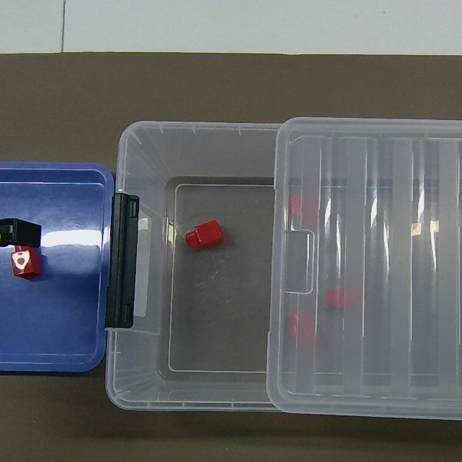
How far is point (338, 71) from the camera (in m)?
0.893
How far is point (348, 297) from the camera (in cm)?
68.1
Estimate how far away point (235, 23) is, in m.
0.913
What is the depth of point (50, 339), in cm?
84.1
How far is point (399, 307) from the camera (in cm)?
67.8
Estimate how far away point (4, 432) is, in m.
0.820
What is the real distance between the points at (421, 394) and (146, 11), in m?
0.781
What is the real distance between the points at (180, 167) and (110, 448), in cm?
47.0
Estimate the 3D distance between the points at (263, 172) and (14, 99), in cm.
44.1
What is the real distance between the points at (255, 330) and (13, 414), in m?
0.403
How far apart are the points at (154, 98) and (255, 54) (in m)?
0.189
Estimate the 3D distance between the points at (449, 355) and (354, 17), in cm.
61.0
